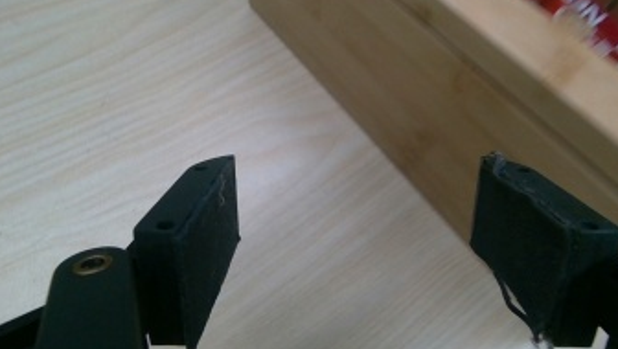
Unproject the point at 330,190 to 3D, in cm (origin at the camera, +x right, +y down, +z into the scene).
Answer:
(1.0, 0.7, 18.1)

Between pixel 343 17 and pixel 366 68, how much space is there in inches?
0.93

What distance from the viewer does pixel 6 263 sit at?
159 millimetres

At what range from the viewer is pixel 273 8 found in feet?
0.706

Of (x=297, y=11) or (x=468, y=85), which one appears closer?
(x=468, y=85)

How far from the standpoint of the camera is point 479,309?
0.518 ft

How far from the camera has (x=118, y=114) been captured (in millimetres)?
196

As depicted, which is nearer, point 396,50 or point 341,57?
point 396,50

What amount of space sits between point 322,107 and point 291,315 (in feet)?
0.337

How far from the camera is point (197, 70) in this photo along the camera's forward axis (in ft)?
0.697

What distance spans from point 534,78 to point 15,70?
237 mm

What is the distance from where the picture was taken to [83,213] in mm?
170

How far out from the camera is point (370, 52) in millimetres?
161

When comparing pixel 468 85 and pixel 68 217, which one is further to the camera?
pixel 68 217

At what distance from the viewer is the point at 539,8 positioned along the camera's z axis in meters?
0.132

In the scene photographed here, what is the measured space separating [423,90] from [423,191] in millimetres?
52

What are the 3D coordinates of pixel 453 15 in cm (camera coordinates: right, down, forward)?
(4.4, -4.8, 11.8)

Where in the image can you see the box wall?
[412, 92]
